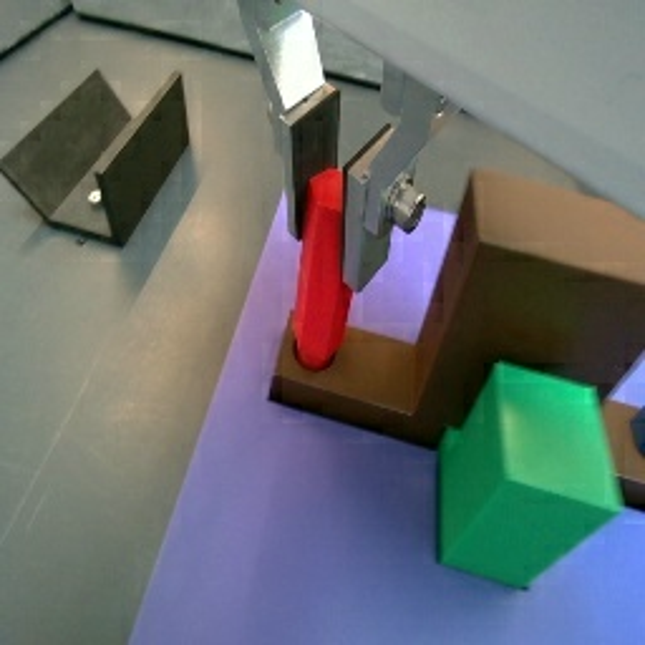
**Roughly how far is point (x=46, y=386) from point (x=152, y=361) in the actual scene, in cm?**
roughly 5.9 centimetres

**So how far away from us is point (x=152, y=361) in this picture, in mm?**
roughly 242 millimetres

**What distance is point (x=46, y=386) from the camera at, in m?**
roughly 0.227 metres

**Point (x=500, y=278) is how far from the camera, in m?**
roughly 0.114 metres

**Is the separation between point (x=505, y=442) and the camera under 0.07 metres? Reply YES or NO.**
NO

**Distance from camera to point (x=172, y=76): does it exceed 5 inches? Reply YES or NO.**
YES

